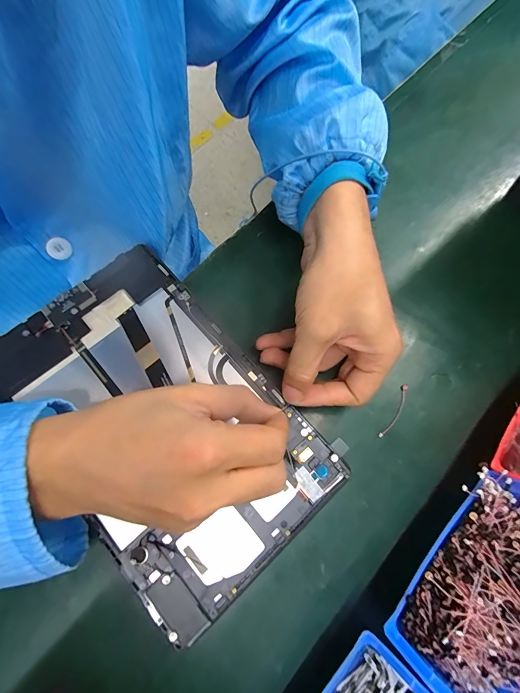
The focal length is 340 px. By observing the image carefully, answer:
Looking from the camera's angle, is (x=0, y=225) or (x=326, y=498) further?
(x=0, y=225)

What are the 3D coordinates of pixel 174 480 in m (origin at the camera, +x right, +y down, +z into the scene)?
(-0.042, 0.066, 0.168)

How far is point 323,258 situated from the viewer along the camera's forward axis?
21.3cm

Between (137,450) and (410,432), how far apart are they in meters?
0.210

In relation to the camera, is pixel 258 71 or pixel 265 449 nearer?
pixel 265 449

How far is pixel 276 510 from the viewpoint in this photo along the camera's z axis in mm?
232

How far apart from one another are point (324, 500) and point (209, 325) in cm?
15.1

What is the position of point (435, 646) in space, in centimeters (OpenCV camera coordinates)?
(10.2, 17.5, 19.9)

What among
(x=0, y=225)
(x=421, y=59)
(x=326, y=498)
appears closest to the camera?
(x=326, y=498)

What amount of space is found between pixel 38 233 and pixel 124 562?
0.265m

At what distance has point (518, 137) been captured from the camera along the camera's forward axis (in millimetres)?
375

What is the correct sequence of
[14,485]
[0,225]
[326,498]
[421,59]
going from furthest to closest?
1. [421,59]
2. [0,225]
3. [326,498]
4. [14,485]

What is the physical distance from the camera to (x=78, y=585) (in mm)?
232

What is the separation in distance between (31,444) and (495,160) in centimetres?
47.8

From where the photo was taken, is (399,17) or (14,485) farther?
(399,17)

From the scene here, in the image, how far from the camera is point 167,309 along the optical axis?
10.72 inches

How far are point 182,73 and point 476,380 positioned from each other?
329 mm

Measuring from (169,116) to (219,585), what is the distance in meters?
0.333

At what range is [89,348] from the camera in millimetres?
258

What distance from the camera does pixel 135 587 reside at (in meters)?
0.213

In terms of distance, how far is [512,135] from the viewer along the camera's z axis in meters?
0.375

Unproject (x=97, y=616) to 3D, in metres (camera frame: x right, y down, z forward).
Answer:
(-0.107, 0.177, 0.225)

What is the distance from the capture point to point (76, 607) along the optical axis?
227 mm
